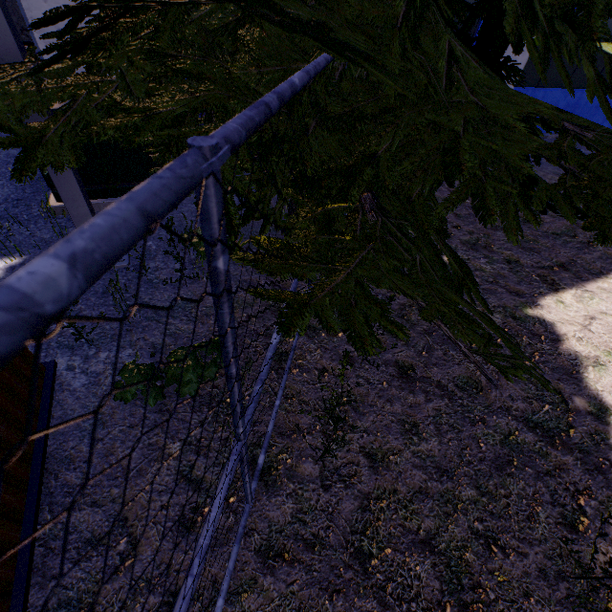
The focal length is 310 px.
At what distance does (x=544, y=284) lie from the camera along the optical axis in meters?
3.97

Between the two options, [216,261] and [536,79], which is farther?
[536,79]

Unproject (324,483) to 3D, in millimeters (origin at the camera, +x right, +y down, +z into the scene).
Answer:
(128, 1219, 2104)

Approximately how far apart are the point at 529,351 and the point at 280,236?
3050mm

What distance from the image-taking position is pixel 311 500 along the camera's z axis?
79.7 inches

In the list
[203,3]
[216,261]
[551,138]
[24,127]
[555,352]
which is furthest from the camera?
[551,138]

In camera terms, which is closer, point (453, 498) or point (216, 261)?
point (216, 261)

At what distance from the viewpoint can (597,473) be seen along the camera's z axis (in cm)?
232

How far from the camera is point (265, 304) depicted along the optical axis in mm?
3219

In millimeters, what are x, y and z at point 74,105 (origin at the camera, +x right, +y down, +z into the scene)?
(-1496, -1292, 1974)

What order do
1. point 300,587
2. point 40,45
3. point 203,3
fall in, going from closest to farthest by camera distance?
point 203,3, point 300,587, point 40,45

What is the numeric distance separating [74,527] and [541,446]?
332cm

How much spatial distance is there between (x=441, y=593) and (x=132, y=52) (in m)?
4.08

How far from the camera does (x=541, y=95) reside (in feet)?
25.6

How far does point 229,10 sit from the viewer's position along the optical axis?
6.42 ft

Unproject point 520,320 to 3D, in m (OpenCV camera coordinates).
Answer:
(2.42, 0.17, 3.45)

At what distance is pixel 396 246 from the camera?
138cm

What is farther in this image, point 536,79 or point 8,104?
point 536,79

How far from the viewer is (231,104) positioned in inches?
60.4

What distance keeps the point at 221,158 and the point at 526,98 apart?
2.11 metres

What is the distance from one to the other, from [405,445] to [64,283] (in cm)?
255

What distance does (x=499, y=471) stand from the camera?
228cm

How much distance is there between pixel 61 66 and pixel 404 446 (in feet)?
11.9
